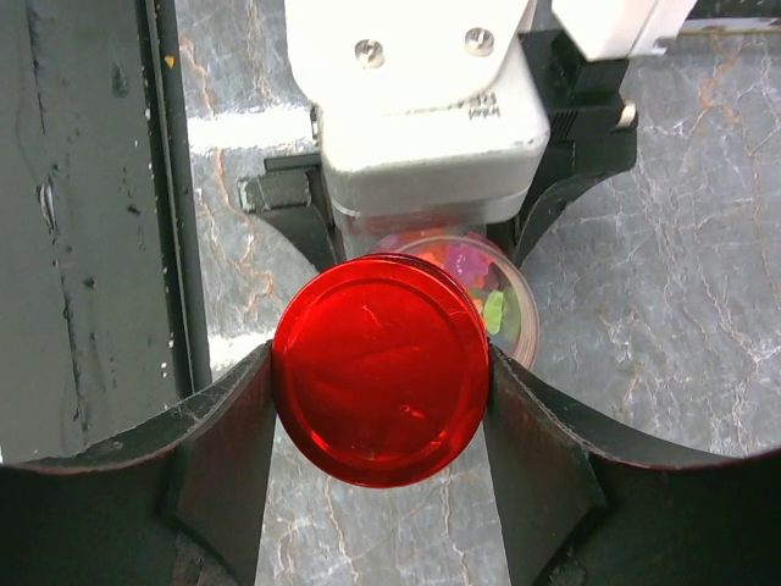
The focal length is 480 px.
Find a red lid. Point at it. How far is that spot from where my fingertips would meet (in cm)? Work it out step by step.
Where the fingertips would meet: pixel (382, 360), depth ≈ 14.9 cm
Red lid: pixel (381, 344), depth ≈ 13.1 cm
Forward = object depth - fingertip depth = 13.1 - 14.9 = -1.8 cm
Right of the fingertips ≈ 0.0 cm
Down from the fingertips ≈ -0.7 cm
Distance = √(forward² + right² + down²) = √((-1.8)² + 0.0² + (-0.7)²) = 1.9 cm
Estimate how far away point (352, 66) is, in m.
0.085
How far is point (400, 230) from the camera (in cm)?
10.5
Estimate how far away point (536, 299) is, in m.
0.280
